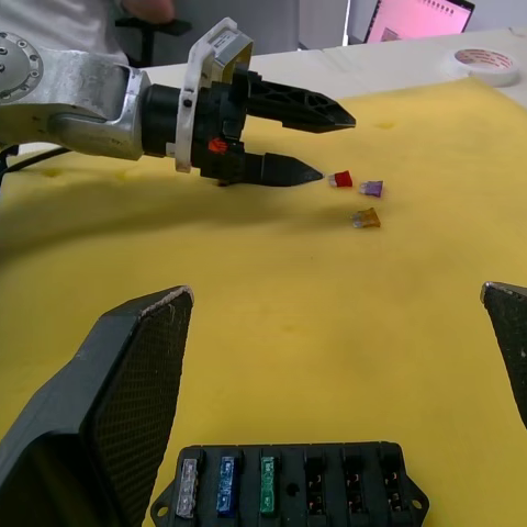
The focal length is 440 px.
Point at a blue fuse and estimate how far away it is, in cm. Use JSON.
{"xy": [227, 491], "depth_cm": 16.2}
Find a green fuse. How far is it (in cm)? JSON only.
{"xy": [267, 461], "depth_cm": 17.2}
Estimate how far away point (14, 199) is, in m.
0.333
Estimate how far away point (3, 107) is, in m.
0.265
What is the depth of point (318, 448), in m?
0.177
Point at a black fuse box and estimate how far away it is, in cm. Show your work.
Pixel: (335, 483)
Opposite edges: (170, 484), (415, 484)
Apparent span = 415 - 170 = 245 px
Real span ~ 9.8 cm
Distance from the camera = focal length * real span / apparent span = 440 * 9.8 / 245 = 17.6 cm
